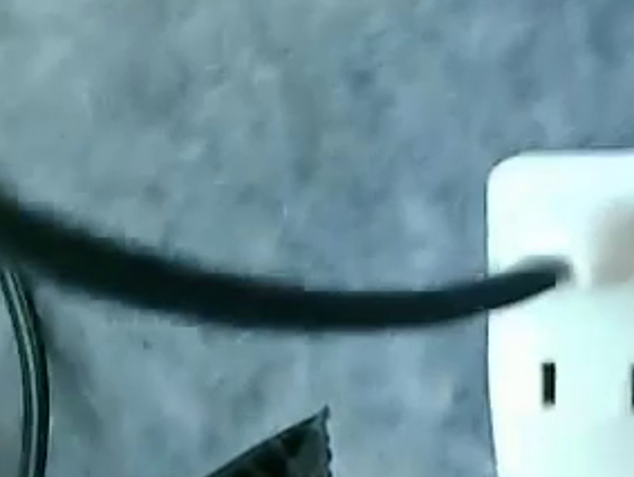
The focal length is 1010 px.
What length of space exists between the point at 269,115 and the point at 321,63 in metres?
0.013

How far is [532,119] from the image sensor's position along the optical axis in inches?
6.50

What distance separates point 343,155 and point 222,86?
2.7 centimetres

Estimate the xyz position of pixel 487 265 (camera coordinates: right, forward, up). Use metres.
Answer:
(0.029, 0.169, -0.004)

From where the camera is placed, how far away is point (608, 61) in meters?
0.160

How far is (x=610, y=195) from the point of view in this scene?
0.474ft

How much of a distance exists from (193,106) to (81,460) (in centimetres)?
7.3

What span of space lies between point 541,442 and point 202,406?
68 millimetres

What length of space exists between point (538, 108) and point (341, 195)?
0.122 feet

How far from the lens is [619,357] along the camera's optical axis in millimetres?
146

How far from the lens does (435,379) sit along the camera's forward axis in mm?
173

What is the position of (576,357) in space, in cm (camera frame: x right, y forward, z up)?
(3.9, 14.8, -1.8)

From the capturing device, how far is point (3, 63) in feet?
0.673

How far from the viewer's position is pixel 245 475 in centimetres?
11.5

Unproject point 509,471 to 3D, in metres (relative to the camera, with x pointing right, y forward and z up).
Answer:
(0.030, 0.153, -0.036)

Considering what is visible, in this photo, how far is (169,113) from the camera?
0.627ft

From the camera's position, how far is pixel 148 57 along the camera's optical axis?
0.632ft
